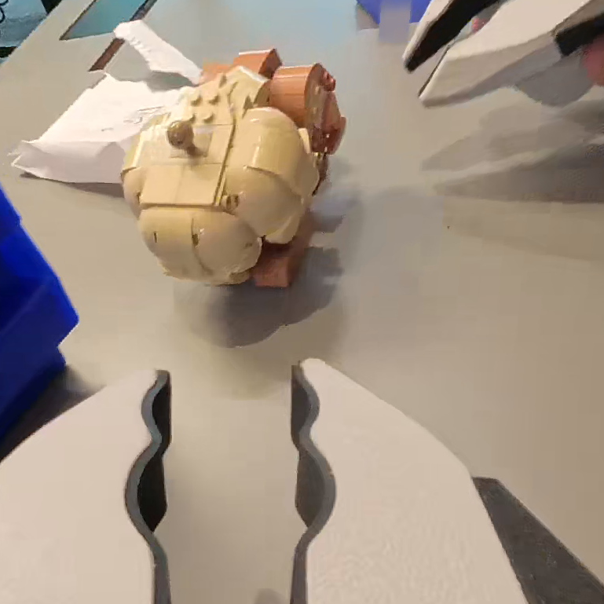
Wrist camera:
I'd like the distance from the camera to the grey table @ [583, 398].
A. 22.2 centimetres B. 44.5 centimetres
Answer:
A.
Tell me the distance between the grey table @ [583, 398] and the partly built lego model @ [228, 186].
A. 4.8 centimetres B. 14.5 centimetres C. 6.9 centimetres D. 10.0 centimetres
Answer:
B.
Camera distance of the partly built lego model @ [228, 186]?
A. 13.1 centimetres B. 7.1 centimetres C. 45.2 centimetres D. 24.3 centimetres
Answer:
D.
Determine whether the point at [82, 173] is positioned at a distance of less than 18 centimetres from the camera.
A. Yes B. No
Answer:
B.
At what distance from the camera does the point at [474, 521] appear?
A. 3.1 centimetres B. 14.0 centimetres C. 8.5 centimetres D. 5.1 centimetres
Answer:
C.
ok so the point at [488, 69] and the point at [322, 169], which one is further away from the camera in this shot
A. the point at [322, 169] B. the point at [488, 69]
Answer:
A.
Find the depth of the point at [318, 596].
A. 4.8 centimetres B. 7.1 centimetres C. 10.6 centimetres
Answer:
B.
